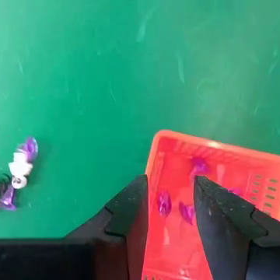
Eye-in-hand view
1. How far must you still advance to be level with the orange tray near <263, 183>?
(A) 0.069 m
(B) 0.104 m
(B)
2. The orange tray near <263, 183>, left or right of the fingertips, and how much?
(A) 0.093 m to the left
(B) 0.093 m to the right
(B)
